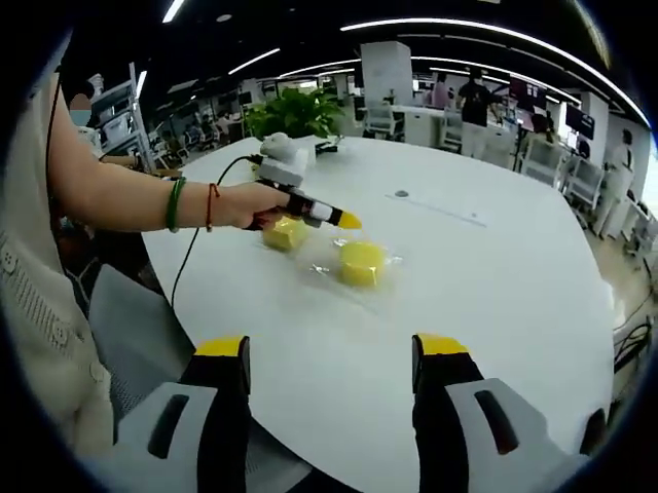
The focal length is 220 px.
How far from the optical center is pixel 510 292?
0.289 metres

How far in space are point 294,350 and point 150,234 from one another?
71.0 centimetres

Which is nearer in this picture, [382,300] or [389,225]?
[382,300]

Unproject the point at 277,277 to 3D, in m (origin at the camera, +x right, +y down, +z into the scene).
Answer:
(-0.099, 0.065, 0.389)

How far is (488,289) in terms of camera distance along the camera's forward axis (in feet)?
1.005

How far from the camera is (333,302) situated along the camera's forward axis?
33.6cm

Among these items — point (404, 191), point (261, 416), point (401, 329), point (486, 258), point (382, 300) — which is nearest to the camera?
point (261, 416)

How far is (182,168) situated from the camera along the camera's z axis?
1347 mm

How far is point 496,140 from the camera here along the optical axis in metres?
2.000

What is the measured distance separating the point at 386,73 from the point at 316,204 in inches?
230.83

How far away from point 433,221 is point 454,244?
0.301 ft

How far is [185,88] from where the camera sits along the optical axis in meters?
3.502

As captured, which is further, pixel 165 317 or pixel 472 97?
pixel 472 97

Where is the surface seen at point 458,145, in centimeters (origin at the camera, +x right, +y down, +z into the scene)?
(177.7, -136.6, 243.8)

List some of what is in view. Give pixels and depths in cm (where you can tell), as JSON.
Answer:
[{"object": "white table", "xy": [514, 308]}, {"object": "strip", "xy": [436, 209], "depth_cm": 51.6}, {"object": "potted plant", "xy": [293, 108], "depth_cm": 65.5}]

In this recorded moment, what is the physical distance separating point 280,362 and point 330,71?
611.9 centimetres

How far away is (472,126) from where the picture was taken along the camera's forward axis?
1999 millimetres

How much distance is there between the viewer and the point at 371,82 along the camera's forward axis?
14.371 ft
